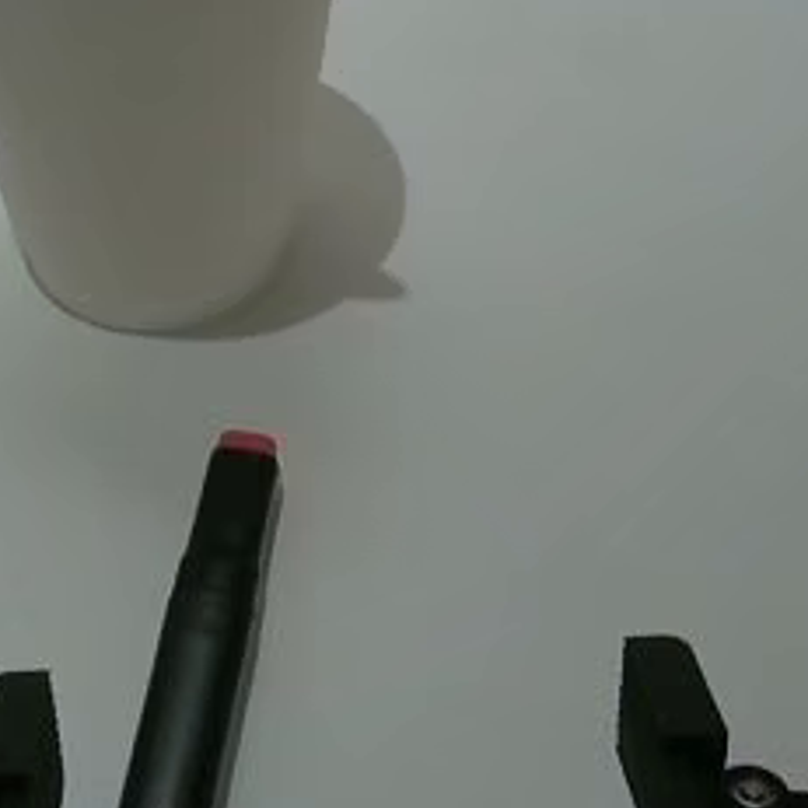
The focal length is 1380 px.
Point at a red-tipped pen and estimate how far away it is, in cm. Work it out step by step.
Location: (187, 715)
Opposite edges: (137, 731), (236, 753)
Size in pixels = sqrt((236 - 137)^2 + (753 - 731)^2) = 101 px
True size ≈ 1.7 cm
Depth = focal length * true size / size in pixels = 1380 * 1.7 / 101 = 23.2 cm
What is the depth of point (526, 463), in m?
0.284
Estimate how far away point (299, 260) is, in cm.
31.6
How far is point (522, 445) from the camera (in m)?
0.287
